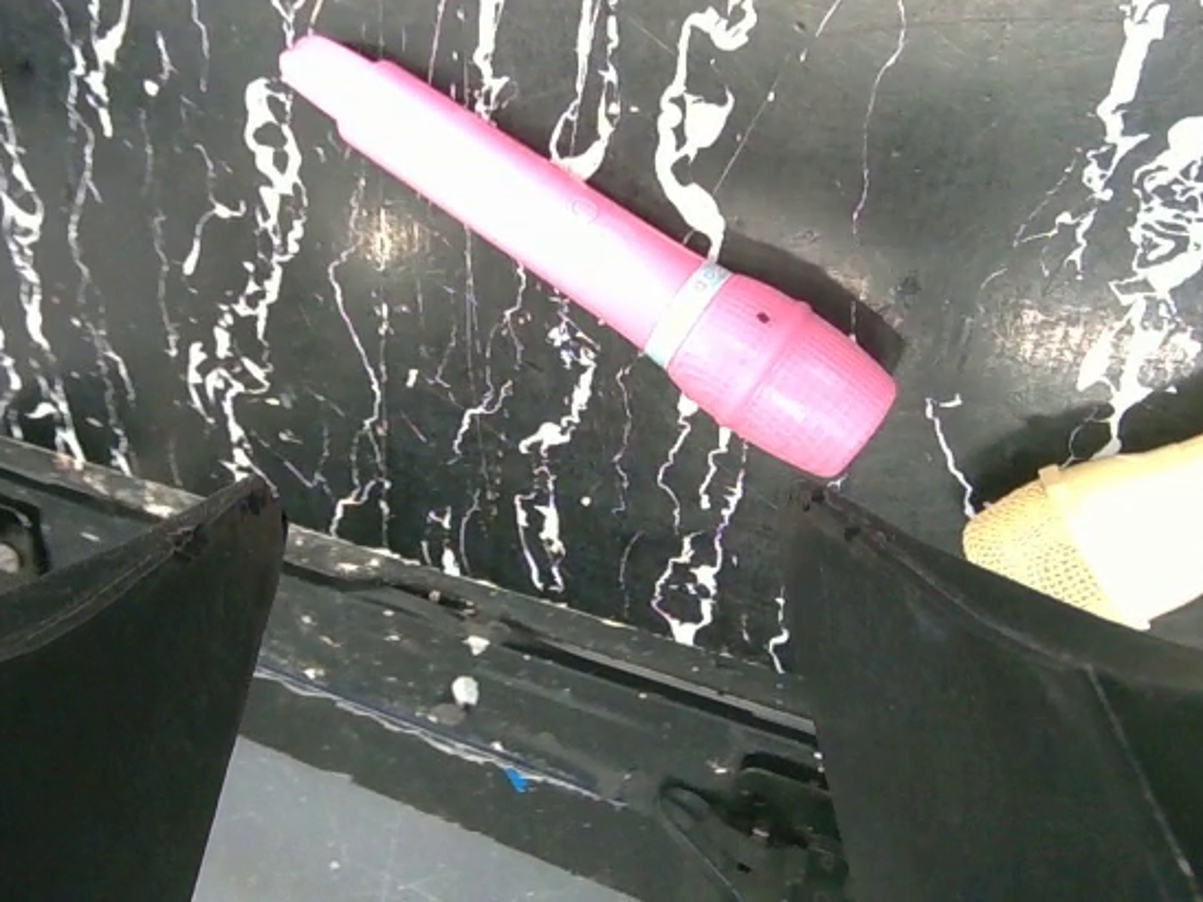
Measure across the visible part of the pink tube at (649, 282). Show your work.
Physical size ≈ 23.0 cm
Edges: (307, 37), (868, 439)
Size in the image = √((868 − 307)² + (439 − 37)²) = 690 px
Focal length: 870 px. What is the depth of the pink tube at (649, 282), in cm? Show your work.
Depth = focal length × physical size / size in the image = 870 × 23.0 / 690 = 29.0 cm
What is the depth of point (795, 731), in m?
0.34
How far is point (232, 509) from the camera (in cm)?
12.7
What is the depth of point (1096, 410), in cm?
25.8
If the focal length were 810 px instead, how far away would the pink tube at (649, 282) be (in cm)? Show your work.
Depth = focal length × physical size / size in the image = 810 × 23.0 / 690 = 27.0 cm
